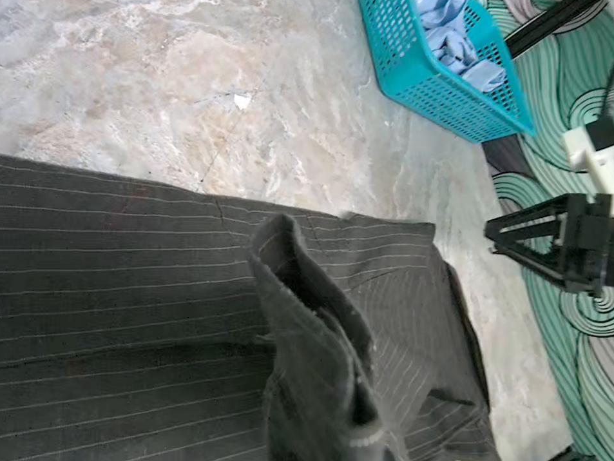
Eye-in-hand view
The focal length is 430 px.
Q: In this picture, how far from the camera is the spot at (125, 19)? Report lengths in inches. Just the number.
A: 14.5
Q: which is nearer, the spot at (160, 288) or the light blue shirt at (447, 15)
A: spot at (160, 288)
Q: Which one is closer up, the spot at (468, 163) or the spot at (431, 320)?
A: spot at (431, 320)
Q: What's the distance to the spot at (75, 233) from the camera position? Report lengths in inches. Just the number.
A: 11.2
